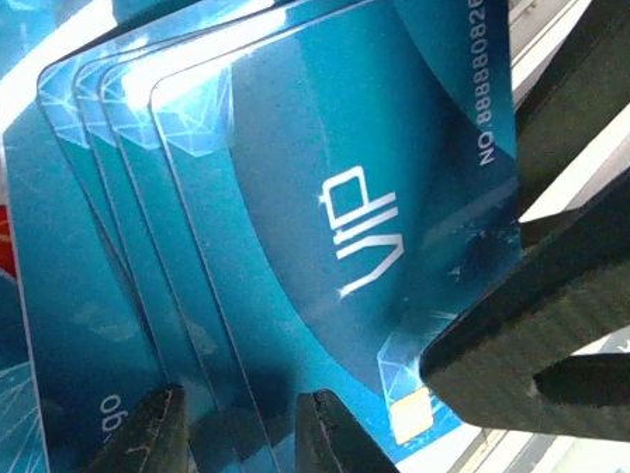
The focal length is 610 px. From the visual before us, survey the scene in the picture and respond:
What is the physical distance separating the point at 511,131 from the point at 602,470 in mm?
133

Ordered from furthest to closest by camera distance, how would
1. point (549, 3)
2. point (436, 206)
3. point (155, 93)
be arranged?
point (549, 3), point (436, 206), point (155, 93)

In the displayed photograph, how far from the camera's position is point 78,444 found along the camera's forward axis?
83 mm

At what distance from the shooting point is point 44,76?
2.54 inches

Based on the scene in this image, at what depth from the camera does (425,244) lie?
0.099 meters

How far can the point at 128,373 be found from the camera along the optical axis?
8.3 centimetres

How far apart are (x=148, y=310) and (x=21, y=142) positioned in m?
0.028

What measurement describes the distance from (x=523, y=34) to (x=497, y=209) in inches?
1.61

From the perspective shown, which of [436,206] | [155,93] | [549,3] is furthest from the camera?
[549,3]

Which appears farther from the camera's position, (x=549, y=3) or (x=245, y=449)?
(x=549, y=3)

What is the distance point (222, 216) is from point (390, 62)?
3.1 centimetres

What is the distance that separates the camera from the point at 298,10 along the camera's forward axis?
7.6 cm

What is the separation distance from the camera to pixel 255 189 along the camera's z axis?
0.266 feet

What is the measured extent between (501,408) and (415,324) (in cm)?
1.8

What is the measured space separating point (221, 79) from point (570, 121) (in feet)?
0.199

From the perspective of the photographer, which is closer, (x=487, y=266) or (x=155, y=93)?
(x=155, y=93)

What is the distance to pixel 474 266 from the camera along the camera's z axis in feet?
0.347

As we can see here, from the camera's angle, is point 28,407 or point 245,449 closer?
point 28,407

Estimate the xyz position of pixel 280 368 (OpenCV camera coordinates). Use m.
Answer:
(-0.006, 0.020, 0.095)

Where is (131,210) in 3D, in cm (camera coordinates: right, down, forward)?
(-2.3, -0.3, 7.5)

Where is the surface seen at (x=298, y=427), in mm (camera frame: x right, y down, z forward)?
(-3, 28, 91)

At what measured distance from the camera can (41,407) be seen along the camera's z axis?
0.078 metres

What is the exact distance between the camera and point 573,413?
0.307 ft
